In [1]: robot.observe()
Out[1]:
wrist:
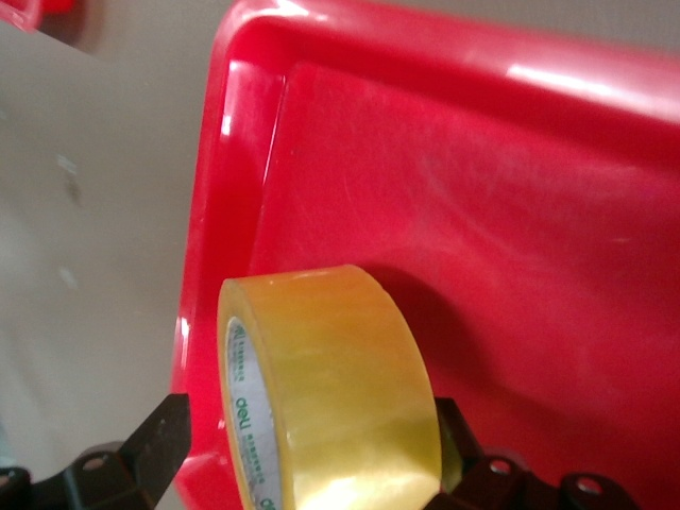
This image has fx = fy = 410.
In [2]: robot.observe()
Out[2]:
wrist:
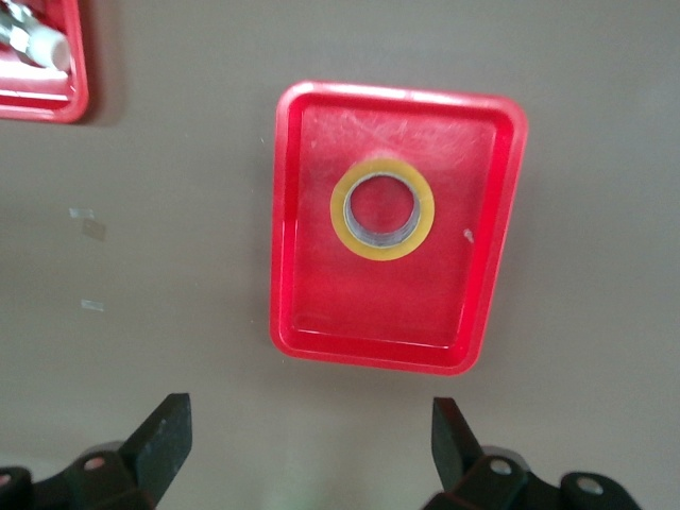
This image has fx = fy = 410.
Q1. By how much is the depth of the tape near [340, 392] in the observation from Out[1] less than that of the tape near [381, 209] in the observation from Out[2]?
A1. 36.9 cm

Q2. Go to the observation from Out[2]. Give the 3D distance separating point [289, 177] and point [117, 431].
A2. around 50.0 cm

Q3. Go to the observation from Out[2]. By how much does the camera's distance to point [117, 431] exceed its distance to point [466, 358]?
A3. around 12.8 cm

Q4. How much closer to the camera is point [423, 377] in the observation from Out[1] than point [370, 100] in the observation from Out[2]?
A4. 30.4 cm

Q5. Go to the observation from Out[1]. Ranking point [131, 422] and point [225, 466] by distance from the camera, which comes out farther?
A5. point [131, 422]

